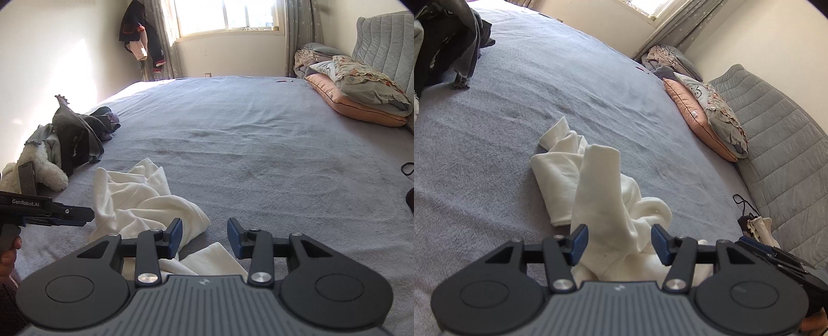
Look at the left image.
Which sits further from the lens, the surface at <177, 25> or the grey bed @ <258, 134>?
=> The surface at <177, 25> is the more distant one.
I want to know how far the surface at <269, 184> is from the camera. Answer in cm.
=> The depth is 37.5 centimetres.
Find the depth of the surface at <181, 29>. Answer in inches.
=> Somewhere near 83.9 inches.
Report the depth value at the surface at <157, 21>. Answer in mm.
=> Close to 1884 millimetres.
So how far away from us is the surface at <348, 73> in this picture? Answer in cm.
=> 50.8 centimetres.
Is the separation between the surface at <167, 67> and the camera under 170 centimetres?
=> no
